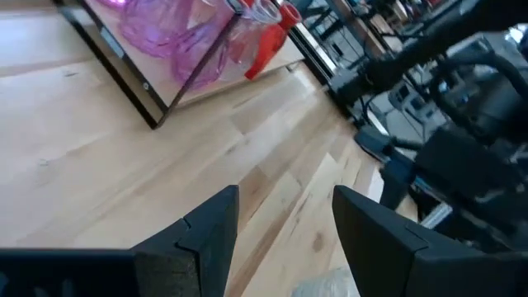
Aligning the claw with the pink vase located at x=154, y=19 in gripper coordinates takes 12.8 cm to the left and 9.0 cm up.
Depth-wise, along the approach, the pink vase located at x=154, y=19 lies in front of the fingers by 21.3 cm.
